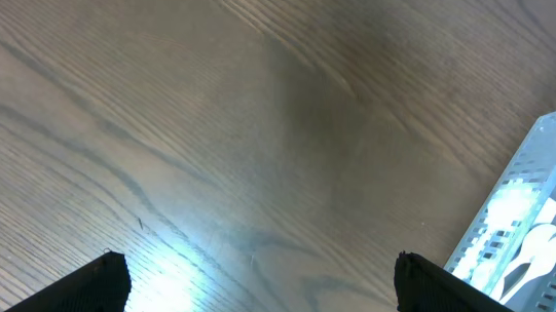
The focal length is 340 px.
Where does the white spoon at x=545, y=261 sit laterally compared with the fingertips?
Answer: right: 0.326 meters
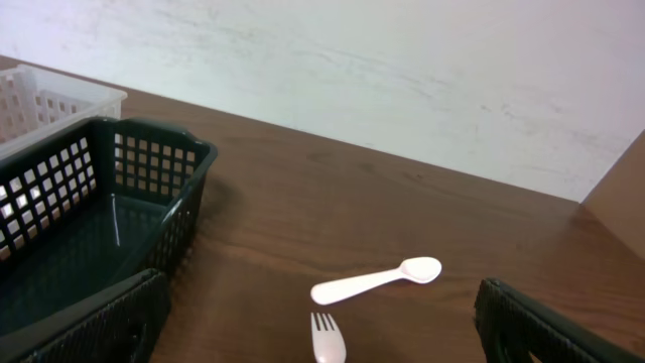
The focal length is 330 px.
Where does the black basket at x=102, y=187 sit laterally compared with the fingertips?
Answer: left: 0.224 meters
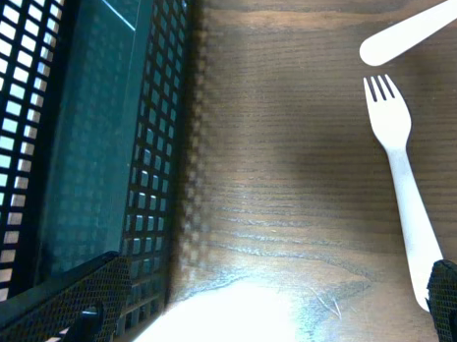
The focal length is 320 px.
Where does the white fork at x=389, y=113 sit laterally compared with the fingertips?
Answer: right: 0.075 meters
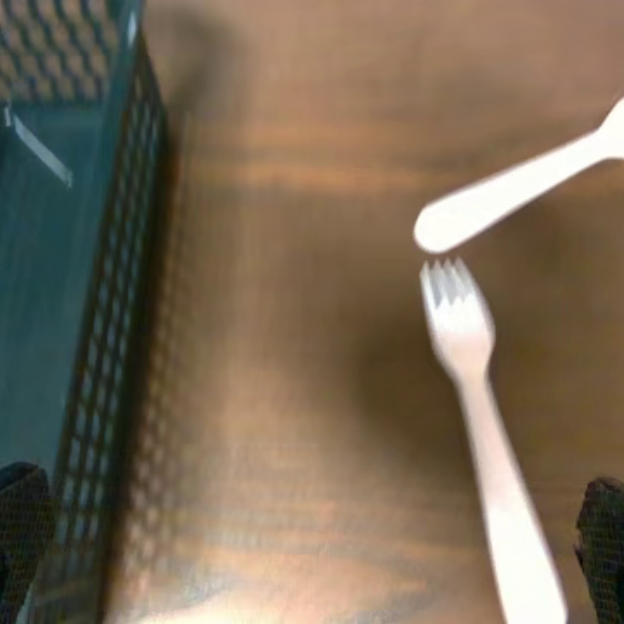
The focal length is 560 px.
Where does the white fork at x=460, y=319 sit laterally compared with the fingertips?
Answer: right: 0.065 meters
